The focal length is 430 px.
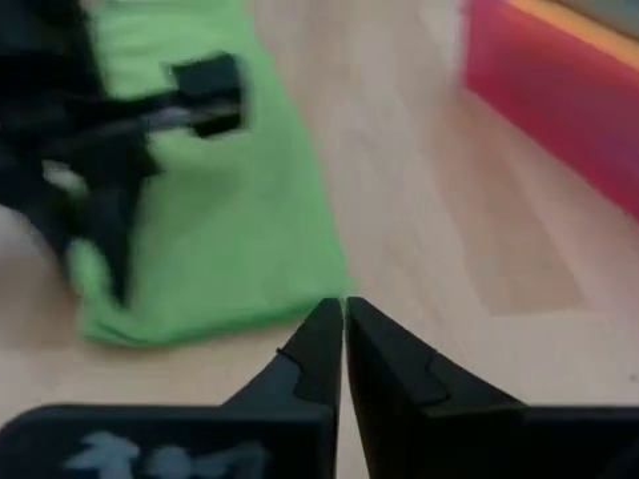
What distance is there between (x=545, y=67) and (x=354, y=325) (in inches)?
9.28

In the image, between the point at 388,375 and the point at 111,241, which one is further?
the point at 111,241

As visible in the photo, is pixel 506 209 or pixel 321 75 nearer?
pixel 506 209

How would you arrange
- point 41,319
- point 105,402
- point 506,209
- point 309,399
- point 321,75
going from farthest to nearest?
point 321,75
point 506,209
point 41,319
point 105,402
point 309,399

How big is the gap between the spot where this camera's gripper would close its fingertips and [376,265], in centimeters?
11.1

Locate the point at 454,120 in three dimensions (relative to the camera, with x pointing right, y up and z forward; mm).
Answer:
(92, 82, 300)

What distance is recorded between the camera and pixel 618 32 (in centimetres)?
24.7

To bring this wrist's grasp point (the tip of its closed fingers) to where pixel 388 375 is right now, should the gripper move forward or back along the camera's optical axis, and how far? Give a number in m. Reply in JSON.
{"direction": "back", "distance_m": 0.040}

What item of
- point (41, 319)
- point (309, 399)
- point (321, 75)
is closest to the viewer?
point (309, 399)

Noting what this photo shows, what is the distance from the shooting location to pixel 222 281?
211mm

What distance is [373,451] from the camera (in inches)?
3.14

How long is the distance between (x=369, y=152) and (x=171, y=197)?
0.126 meters

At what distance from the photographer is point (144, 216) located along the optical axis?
240 millimetres

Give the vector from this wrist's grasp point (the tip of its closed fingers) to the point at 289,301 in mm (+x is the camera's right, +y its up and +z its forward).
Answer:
(-19, -10, 94)

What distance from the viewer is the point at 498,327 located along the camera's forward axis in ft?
0.642

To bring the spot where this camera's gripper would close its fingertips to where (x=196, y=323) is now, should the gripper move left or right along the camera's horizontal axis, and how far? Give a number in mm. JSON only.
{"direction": "left", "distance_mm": 61}

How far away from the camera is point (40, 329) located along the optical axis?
0.629 feet

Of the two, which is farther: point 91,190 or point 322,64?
point 322,64

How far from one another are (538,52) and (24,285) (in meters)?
0.310

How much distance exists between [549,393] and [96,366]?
189 millimetres

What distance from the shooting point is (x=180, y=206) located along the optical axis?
0.245 m

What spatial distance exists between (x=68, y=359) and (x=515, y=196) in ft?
0.804

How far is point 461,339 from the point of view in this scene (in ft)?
0.630

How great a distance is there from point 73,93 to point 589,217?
0.890ft

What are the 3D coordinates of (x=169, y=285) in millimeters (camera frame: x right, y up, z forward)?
(-74, -23, 209)

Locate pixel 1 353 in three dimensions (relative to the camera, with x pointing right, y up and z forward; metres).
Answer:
(-0.142, -0.051, 0.184)

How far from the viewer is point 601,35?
251 mm
